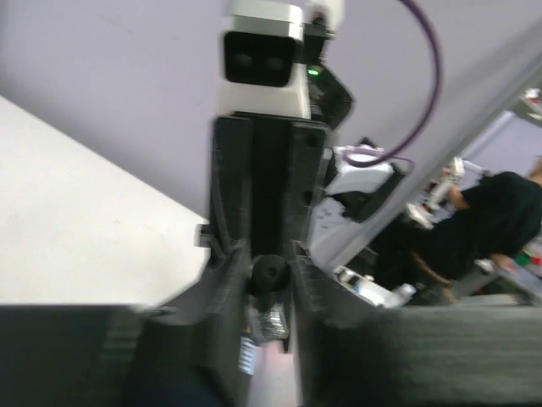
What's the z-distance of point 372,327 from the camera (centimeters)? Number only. 4.0
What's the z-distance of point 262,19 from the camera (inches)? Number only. 6.7
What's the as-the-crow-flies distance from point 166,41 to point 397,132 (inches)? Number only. 22.1
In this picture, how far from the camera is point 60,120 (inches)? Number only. 33.2
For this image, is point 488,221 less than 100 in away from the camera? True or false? True.
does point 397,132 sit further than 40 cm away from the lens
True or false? True.
